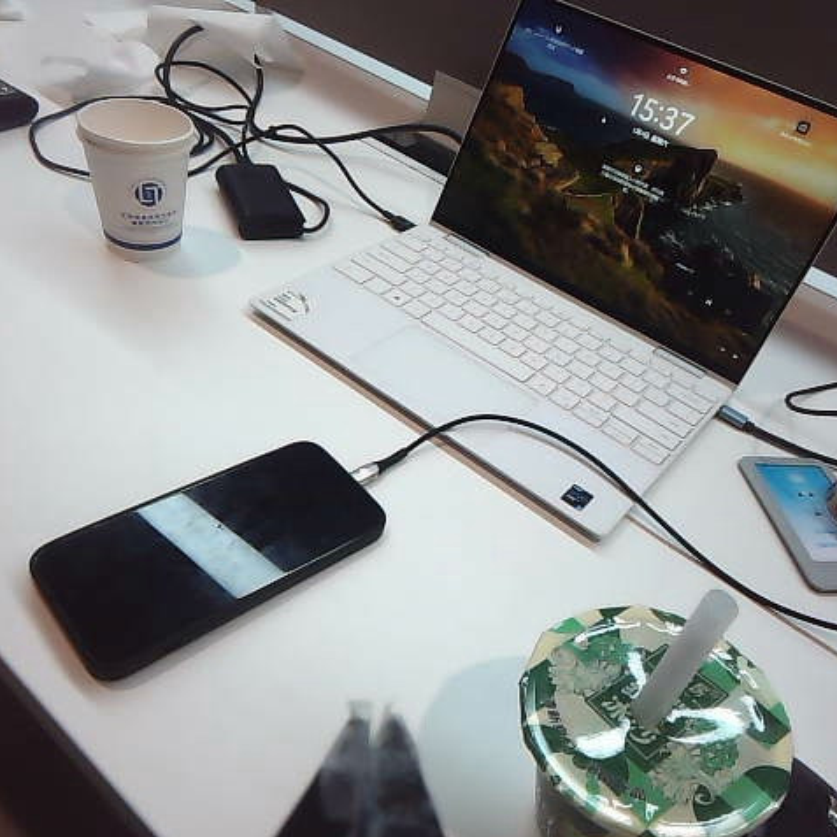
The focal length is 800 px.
What is the real-world size of the flat black phone at its longest? Roughly is fine. Say it as you would aloud.
Answer: Sixteen centimetres.
Which lies at the greater depth: the silver-tipped charger plug or the flat black phone?
Answer: The silver-tipped charger plug.
The flat black phone at column 209, row 553 is how far from the silver-tipped charger plug at column 367, row 467? Roughly is fine. Say it as you would aloud.
Answer: Eleven centimetres.
